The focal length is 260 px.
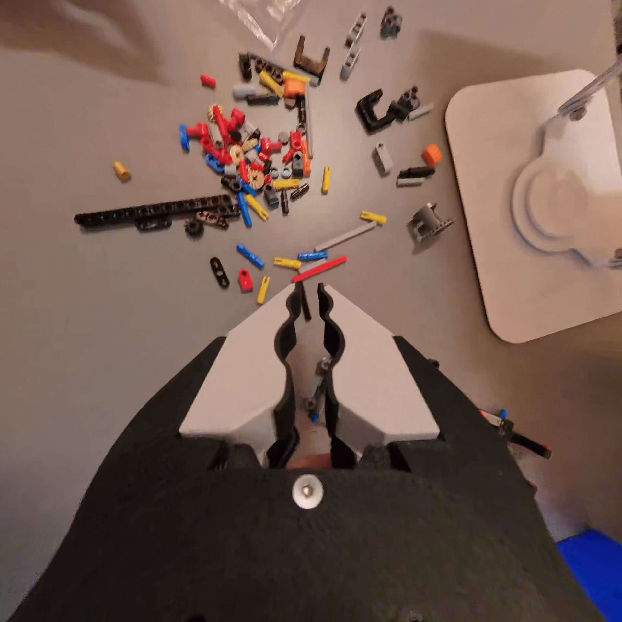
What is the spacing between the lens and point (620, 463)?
0.846 feet

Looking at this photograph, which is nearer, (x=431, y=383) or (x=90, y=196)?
(x=431, y=383)

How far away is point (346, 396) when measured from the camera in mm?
73

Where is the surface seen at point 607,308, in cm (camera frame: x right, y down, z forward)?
(28.2, -0.2, 24.8)

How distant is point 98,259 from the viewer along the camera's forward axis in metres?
0.184

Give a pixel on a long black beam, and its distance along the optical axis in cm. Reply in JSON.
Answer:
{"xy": [155, 212], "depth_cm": 18.3}

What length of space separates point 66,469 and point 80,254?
5.93 inches

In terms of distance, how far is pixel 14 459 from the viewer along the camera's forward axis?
17.8 cm

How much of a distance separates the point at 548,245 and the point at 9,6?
0.438 metres

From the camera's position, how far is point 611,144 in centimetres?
24.3

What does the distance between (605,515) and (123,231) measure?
0.500 meters

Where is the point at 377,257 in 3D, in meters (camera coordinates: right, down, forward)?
(0.055, -0.045, 0.217)

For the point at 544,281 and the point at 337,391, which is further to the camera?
the point at 544,281

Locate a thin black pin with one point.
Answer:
(305,304)

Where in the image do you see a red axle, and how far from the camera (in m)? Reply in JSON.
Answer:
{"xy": [319, 268], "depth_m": 0.205}

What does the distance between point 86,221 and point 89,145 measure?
55 mm

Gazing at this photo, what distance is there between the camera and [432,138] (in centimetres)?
22.2

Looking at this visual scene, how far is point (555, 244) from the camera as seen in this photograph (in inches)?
9.14

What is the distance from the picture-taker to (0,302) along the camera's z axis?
6.89 inches

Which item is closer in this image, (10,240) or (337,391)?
(337,391)
